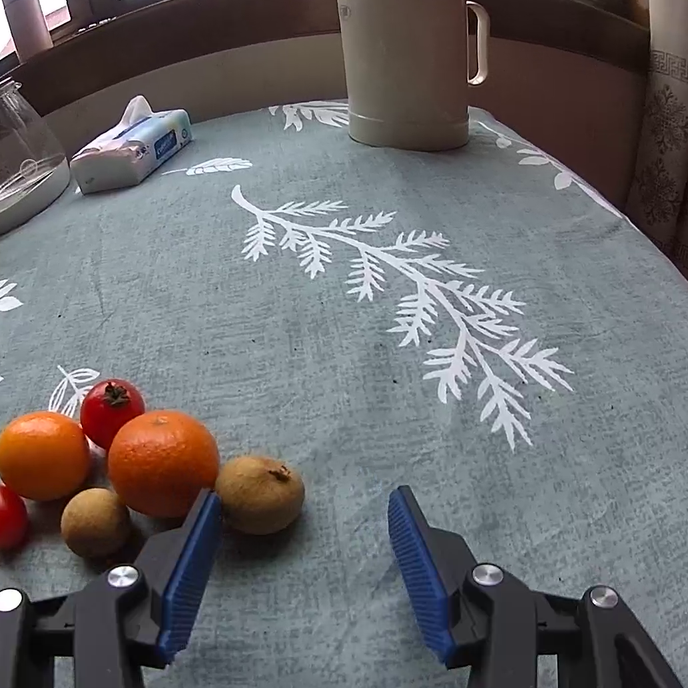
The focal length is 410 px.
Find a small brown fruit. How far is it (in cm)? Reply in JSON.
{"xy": [262, 494], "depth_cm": 12.1}
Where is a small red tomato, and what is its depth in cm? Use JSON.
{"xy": [110, 404], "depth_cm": 14.7}
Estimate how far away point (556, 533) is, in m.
0.113
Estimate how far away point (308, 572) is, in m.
0.120
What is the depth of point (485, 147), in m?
0.315
